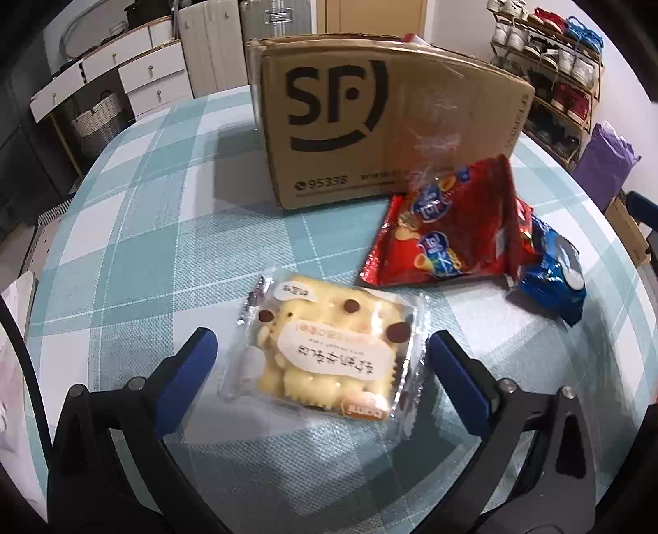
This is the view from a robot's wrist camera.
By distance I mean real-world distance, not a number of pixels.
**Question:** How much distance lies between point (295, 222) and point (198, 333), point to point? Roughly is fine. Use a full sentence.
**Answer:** The direct distance between point (295, 222) and point (198, 333) works out to 0.10 m.

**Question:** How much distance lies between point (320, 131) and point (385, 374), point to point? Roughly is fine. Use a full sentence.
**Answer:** The direct distance between point (320, 131) and point (385, 374) works out to 0.12 m.

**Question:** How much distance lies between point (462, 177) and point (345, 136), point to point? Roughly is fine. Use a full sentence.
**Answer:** The direct distance between point (462, 177) and point (345, 136) works out to 0.07 m.

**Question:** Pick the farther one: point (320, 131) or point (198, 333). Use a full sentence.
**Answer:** Of point (320, 131) and point (198, 333), the one with the larger depth is point (320, 131).

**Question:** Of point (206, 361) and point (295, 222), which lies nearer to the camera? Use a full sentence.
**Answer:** Between point (295, 222) and point (206, 361), the nearer to the camera turns out to be point (206, 361).

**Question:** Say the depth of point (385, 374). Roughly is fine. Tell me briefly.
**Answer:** The camera's distance to point (385, 374) comes out to 0.10 m.

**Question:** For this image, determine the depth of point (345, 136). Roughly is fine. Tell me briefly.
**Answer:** Measured from the camera, point (345, 136) is 0.13 m away.

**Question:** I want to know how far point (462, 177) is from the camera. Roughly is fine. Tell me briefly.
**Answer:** Along the camera's viewing axis, point (462, 177) is 0.11 m out.

